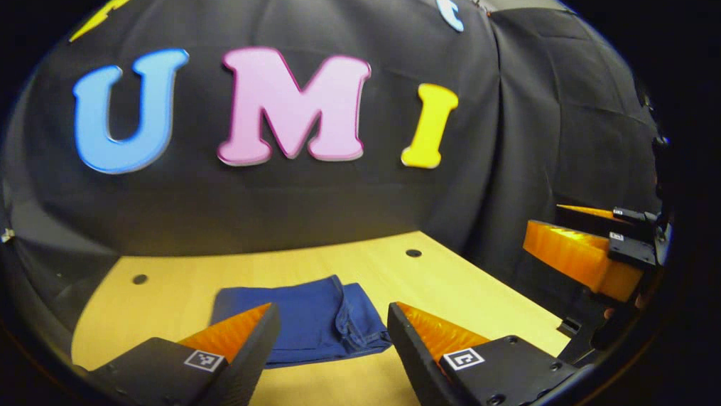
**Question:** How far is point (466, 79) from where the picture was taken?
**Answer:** Around 25.1in.

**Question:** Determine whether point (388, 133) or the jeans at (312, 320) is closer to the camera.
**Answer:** The jeans at (312, 320).

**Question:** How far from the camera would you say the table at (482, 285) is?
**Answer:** Around 22.3in.

